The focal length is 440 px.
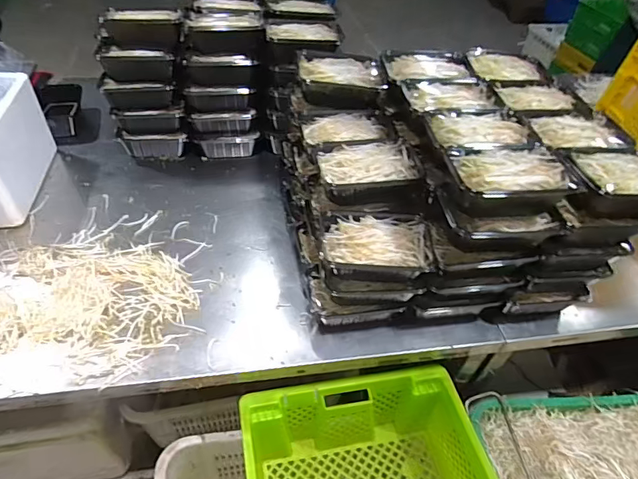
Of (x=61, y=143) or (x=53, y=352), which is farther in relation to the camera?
(x=61, y=143)

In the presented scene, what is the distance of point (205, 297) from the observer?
0.845 m

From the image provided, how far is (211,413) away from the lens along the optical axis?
3.579 ft

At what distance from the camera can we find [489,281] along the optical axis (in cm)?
79.7

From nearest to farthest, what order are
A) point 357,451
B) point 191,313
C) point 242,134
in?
point 191,313 < point 357,451 < point 242,134

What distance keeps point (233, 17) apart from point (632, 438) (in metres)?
1.297

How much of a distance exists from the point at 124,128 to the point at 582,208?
1.015m

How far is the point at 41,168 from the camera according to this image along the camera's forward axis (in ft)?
3.448

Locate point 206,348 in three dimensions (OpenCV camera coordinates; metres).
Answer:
(-0.203, 0.198, 0.773)

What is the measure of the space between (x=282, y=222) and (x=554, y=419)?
30.43 inches

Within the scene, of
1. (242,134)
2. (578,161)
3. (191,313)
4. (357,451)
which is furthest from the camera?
(242,134)

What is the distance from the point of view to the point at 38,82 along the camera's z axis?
1315 millimetres

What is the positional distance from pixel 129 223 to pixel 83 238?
0.326 feet

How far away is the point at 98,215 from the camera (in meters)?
0.982

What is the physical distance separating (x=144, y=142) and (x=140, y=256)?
37.7 centimetres

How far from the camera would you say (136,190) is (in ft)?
3.473

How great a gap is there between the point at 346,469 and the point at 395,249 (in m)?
0.497

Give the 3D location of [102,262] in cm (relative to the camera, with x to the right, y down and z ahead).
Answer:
(-43.6, 4.6, 86.3)

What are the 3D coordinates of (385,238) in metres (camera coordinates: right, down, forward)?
(0.108, 0.000, 0.718)

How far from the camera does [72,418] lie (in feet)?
3.023

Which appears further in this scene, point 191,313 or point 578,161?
point 191,313

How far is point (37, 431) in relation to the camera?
91.4cm

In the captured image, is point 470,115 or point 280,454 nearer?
point 470,115
